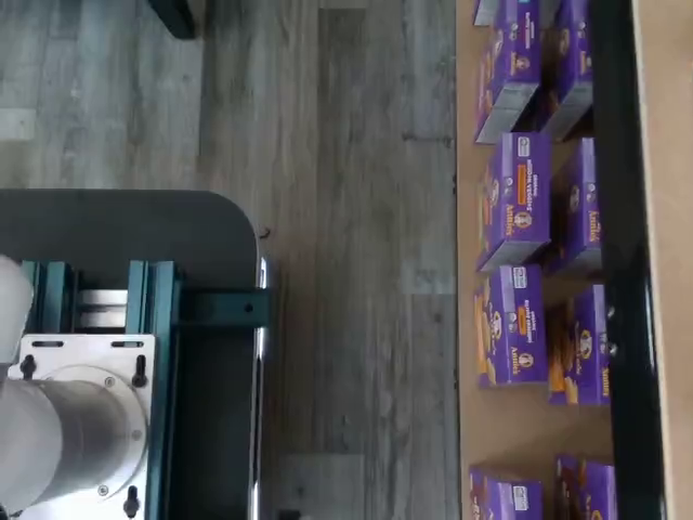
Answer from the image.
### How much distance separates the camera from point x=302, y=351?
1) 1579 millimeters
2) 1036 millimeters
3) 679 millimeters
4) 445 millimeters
2

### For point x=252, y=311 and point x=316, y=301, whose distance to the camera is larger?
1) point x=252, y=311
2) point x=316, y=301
2

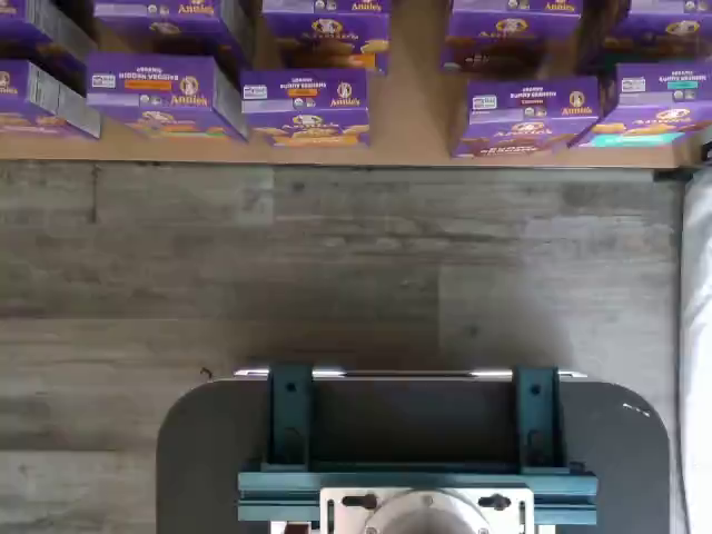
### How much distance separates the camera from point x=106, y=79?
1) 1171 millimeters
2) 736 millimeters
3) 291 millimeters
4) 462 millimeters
2

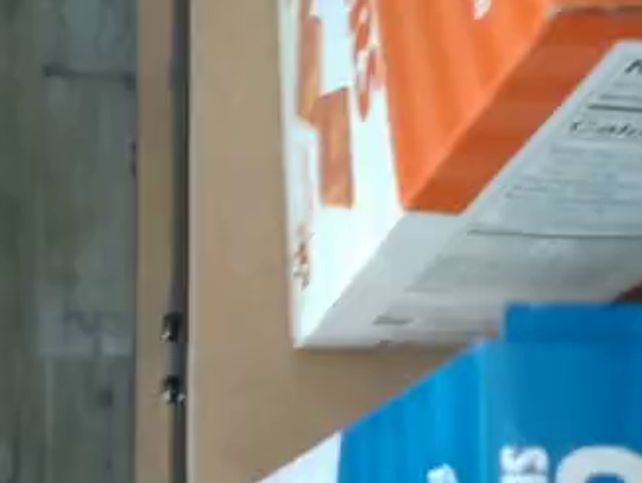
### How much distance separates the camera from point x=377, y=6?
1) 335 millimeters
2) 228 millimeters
2

